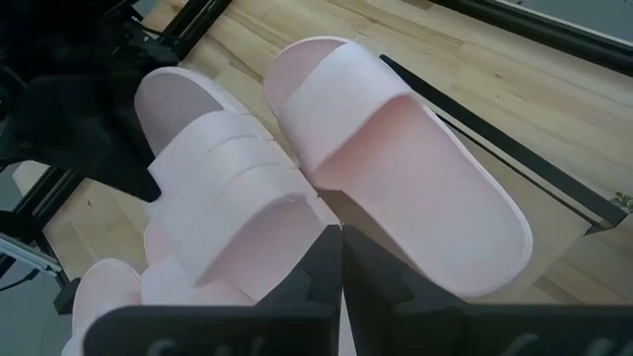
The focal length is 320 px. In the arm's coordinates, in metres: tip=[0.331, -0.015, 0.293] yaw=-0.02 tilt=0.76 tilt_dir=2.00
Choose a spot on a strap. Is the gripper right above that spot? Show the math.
Strap: pixel (339, 109)
Spot straight below the gripper: (423, 269)
Offset right in the image: about -0.034 m
Offset up in the image: about 0.109 m
Image right, in the arm's axes = (cos(yaw), sin(yaw)) = (cos(-0.02), sin(-0.02)) = (1.000, -0.020)
Image up, in the arm's axes = (-sin(yaw), cos(yaw)) = (0.020, 1.000)
Move = offset right * image right + offset up * image up = -0.034 * (1.000, -0.020) + 0.109 * (0.020, 1.000) = (-0.032, 0.110) m
New position = tip + move = (0.331, -0.015) + (-0.032, 0.110) = (0.299, 0.095) m
Distance to move = sqrt((-0.032)^2 + 0.110^2) = 0.115 m
Lined up (within 0.02 m)? 0.115 >= 0.02, so no
